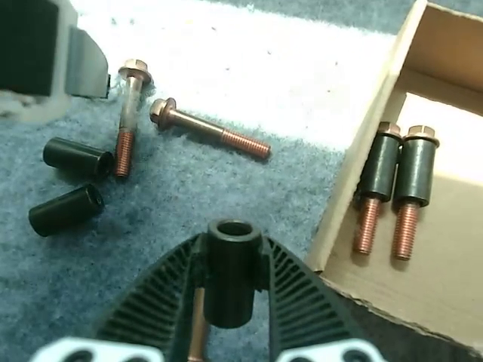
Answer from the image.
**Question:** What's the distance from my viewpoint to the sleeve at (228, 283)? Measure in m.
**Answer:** About 0.113 m

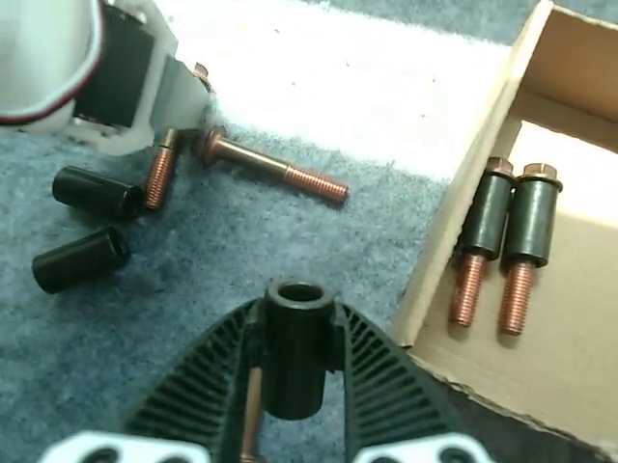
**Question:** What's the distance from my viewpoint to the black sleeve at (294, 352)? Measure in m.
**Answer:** About 0.112 m

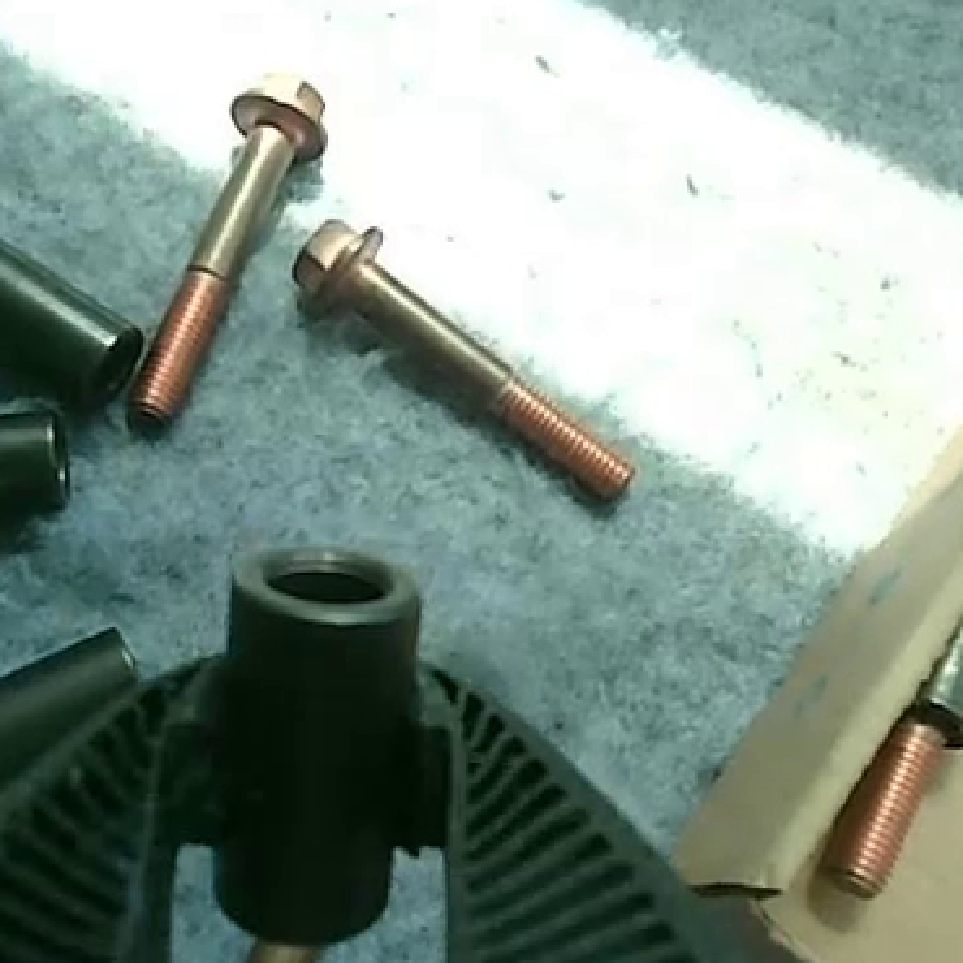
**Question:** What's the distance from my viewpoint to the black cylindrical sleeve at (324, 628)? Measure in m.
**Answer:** About 0.112 m

